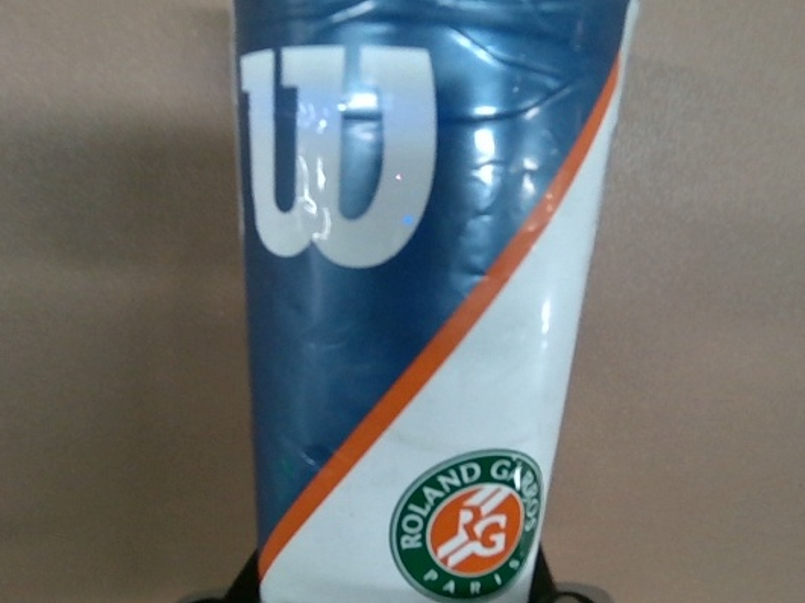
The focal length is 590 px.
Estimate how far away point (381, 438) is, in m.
0.091
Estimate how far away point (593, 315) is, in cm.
17.0
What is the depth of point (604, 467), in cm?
18.4
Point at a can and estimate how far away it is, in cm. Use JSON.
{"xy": [428, 115], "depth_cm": 7.6}
